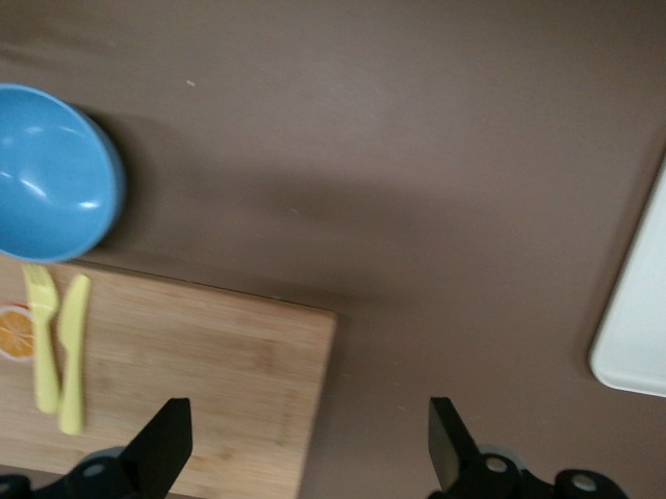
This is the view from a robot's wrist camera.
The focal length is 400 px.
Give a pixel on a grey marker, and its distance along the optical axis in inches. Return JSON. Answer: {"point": null, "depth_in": null}
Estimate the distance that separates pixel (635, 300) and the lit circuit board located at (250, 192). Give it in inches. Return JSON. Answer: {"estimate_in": null}
Locate the wooden board and estimate the distance from the camera (inches). Return JSON. Answer: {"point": [209, 364], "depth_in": 15.3}
